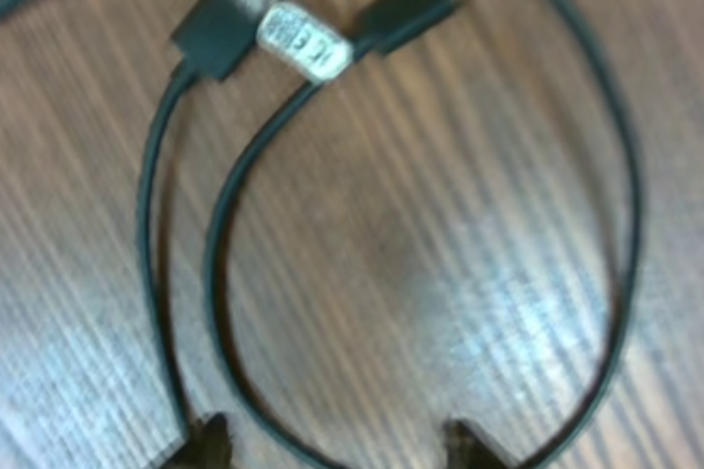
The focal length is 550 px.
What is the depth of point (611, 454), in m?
0.151
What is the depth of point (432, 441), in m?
0.151
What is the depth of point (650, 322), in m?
0.145
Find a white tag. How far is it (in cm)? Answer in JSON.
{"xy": [298, 36], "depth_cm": 12.9}
